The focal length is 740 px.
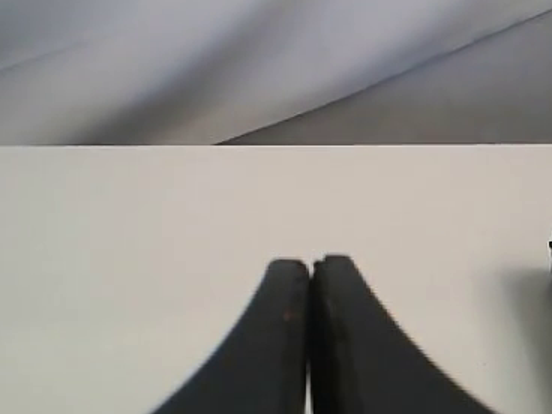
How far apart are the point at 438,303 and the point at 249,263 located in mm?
130

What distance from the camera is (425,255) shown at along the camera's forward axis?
1.679 ft

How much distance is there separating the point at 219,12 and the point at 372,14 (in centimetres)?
18.0

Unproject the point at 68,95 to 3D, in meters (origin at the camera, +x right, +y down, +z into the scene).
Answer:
(-0.255, -0.138, 0.911)

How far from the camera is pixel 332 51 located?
876mm

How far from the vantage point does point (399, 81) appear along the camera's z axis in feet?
2.94

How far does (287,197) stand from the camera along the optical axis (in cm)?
58.5

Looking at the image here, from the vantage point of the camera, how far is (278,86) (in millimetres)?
902

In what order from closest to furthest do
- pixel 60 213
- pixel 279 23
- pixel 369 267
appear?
pixel 369 267, pixel 60 213, pixel 279 23

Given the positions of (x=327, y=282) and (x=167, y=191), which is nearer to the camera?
(x=327, y=282)

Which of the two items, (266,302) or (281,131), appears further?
(281,131)

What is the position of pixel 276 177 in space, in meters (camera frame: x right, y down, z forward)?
(0.001, -0.024, 0.611)

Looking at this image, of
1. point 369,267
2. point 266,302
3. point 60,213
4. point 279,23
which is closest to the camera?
point 266,302

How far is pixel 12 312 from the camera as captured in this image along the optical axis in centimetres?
47.7

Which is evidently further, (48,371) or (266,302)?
(48,371)

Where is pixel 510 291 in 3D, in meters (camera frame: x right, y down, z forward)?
(0.150, 0.054, 0.475)

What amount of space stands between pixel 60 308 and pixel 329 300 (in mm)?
407

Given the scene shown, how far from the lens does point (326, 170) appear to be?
621 mm

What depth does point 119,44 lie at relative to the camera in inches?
34.39

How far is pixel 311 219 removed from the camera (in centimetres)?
55.6

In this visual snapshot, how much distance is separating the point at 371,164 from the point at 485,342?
0.23 metres

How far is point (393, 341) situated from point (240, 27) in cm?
80.6

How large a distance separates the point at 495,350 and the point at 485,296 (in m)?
0.05
